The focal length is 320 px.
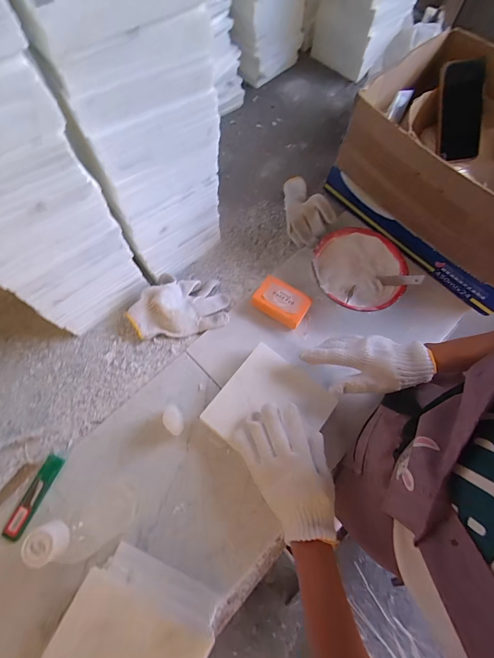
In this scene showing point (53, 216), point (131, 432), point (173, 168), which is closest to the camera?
point (53, 216)

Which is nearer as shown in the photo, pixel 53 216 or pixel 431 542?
pixel 431 542

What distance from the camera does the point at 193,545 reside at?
1.510 feet

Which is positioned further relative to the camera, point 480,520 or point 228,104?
point 228,104

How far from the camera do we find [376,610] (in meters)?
0.567

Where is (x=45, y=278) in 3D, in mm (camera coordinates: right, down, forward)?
(-264, -66, 421)

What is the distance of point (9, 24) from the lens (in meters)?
0.222

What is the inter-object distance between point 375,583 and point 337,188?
2.454 ft

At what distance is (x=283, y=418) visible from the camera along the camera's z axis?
0.453m

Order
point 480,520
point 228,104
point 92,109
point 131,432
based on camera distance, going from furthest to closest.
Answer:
point 228,104, point 131,432, point 92,109, point 480,520

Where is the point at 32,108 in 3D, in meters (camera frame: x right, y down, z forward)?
(-0.179, -0.185, 0.269)

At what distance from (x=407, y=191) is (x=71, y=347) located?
2.028 ft

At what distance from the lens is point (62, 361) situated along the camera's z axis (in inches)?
21.70

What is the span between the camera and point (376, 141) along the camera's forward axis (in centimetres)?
48.9

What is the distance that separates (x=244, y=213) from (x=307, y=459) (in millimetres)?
488

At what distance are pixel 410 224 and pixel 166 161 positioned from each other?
1.367 feet

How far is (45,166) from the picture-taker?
1.009 ft

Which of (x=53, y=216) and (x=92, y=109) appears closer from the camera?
(x=92, y=109)

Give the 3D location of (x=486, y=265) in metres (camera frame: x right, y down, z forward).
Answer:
(0.379, -0.100, 0.509)

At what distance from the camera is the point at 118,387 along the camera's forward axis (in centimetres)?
53.9

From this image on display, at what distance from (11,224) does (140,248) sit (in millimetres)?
187

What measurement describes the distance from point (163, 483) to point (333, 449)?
271 millimetres

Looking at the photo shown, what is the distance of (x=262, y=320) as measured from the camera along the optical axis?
0.581m
